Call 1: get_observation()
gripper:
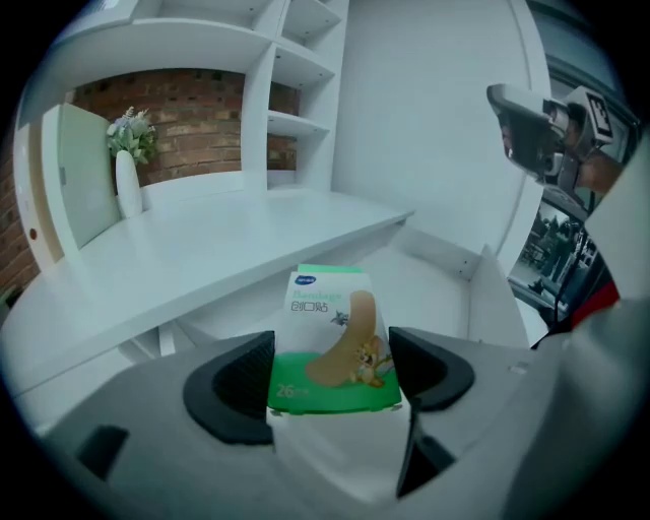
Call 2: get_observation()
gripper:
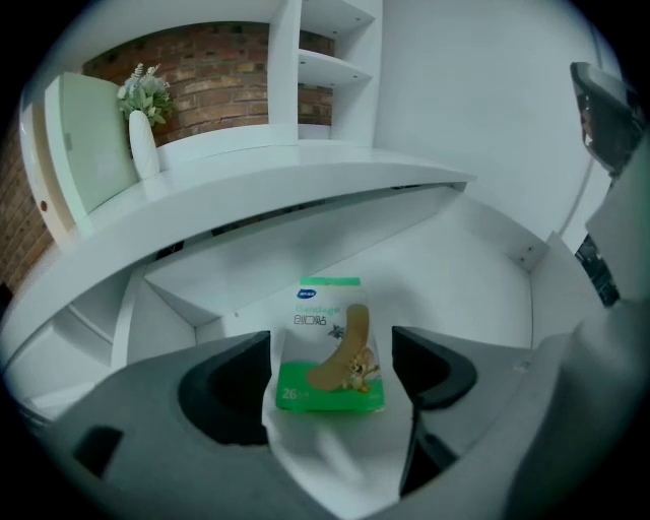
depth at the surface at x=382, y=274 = 18.2 cm.
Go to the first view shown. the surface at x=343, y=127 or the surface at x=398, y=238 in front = The surface at x=398, y=238.
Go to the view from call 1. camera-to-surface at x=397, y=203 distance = 74.2 cm.
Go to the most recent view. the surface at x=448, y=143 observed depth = 45.4 cm.
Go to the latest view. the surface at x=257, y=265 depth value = 12.1 cm.
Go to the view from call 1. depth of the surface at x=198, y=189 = 43.7 cm.
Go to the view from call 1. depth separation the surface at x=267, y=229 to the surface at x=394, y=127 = 40.0 cm.
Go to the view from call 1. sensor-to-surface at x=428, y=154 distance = 55.6 cm.
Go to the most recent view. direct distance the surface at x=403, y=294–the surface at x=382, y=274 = 3.4 cm.
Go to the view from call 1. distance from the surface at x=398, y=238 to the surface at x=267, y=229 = 40.6 cm.
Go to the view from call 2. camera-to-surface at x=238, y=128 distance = 38.1 cm.
